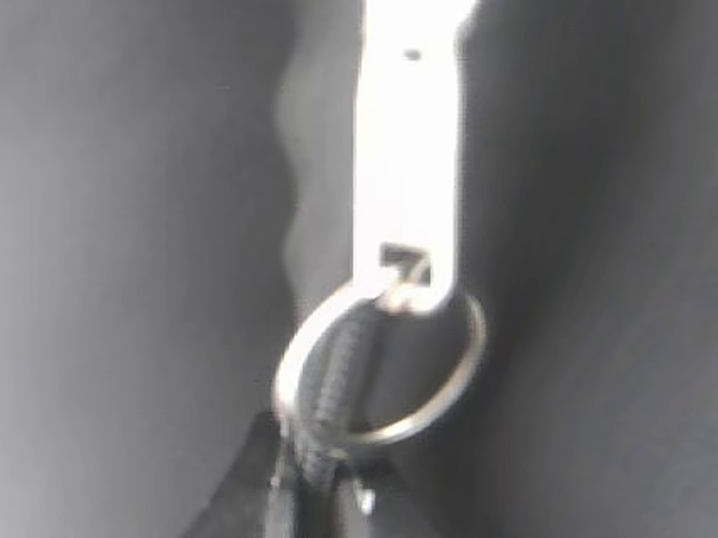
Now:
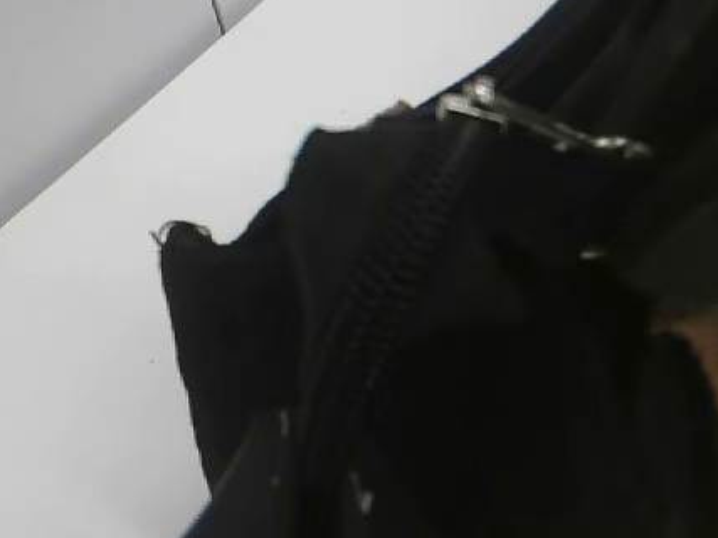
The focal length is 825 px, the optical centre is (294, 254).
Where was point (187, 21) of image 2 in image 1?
out of view
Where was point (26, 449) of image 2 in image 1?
out of view
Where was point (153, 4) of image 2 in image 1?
out of view
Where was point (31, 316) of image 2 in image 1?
out of view
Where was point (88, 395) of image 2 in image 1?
out of view
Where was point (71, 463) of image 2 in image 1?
out of view
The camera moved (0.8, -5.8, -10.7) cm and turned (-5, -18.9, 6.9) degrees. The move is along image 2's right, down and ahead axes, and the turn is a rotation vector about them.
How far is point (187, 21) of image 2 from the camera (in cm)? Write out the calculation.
In image 1: out of view, so can't triangulate
Estimated depth: about 50.9 cm
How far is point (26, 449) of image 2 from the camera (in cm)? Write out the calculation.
In image 1: out of view, so can't triangulate
Estimated depth: about 35.2 cm
